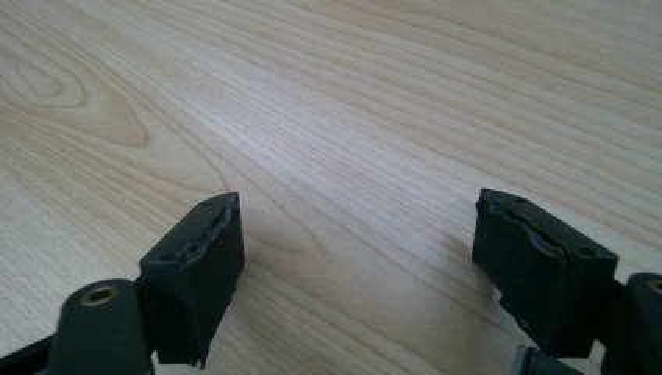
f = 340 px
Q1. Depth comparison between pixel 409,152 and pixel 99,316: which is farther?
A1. Pixel 409,152

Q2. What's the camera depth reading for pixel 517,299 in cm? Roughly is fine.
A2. Roughly 7 cm

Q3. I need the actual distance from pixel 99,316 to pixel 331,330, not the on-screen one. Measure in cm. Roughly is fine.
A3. Roughly 6 cm

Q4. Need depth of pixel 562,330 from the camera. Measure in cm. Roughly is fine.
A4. Roughly 6 cm

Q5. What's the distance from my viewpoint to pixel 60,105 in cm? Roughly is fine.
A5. Roughly 14 cm

